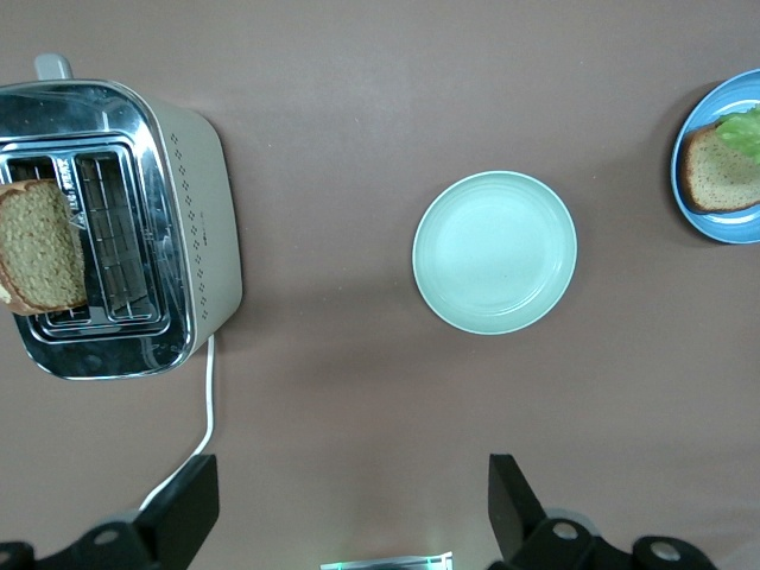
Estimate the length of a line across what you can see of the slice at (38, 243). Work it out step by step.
Actual span ≈ 10.4 cm
Opposite edges: (33, 181), (44, 311)
Span in the image = √((44 − 33)² + (311 − 181)²) = 130 px
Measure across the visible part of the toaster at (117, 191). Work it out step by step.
Actual span ≈ 24.6 cm
Opposite edges: (105, 80), (137, 377)
Span in the image = √((137 − 105)² + (377 − 80)²) = 299 px
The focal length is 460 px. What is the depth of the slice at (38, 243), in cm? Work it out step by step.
Distance from the camera = focal length × actual span ÷ span in the image = 460 × 10.4 ÷ 130 = 36.8 cm
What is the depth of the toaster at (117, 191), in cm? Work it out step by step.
Distance from the camera = focal length × actual span ÷ span in the image = 460 × 24.6 ÷ 299 = 37.8 cm
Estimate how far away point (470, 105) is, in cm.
53.3
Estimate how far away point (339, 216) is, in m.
0.558
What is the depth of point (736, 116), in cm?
51.3
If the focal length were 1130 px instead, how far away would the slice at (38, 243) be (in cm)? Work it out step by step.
Distance from the camera = focal length × actual span ÷ span in the image = 1130 × 10.4 ÷ 130 = 90.4 cm
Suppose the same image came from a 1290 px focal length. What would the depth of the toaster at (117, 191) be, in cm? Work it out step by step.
Distance from the camera = focal length × actual span ÷ span in the image = 1290 × 24.6 ÷ 299 = 106.1 cm
